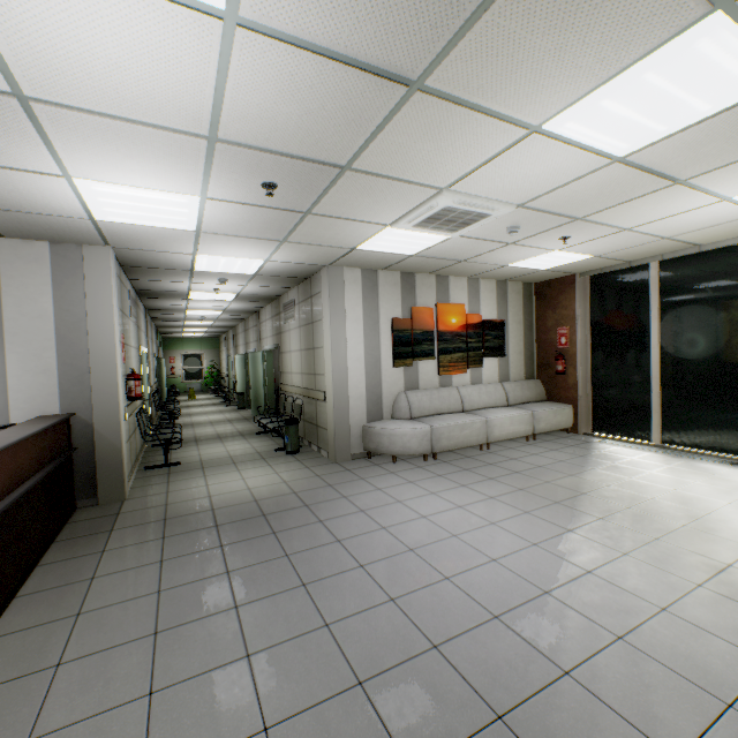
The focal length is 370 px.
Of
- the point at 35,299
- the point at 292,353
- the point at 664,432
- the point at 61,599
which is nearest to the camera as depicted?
the point at 61,599

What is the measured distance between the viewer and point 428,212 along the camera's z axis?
3.85 m

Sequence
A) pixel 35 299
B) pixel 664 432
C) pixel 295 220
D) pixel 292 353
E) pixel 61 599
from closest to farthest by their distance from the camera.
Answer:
pixel 61 599 < pixel 295 220 < pixel 35 299 < pixel 664 432 < pixel 292 353

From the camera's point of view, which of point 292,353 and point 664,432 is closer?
point 664,432

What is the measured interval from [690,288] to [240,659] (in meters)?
7.74

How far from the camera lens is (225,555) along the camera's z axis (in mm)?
3361

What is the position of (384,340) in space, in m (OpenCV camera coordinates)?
(0.28, -0.51, 6.63)

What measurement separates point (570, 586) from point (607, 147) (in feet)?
10.9

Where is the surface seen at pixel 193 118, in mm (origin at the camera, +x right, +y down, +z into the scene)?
(-1104, -1574, 2316)

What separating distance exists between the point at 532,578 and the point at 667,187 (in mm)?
3843

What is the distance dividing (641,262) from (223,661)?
26.1 feet

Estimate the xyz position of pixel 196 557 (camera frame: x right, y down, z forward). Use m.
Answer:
(-1.56, 1.71, 3.34)

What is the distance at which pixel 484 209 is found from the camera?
12.6 feet

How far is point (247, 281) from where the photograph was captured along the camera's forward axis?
717 cm

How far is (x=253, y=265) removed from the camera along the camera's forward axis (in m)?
5.93

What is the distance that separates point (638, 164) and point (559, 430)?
19.9ft

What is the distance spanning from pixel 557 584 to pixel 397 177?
11.5ft

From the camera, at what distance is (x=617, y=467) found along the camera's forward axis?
5398mm

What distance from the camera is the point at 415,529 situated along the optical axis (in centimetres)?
371

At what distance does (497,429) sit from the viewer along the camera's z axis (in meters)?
6.71

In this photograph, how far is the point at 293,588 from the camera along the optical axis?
9.29 ft

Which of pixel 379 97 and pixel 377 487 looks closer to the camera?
pixel 379 97

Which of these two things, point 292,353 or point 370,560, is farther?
point 292,353
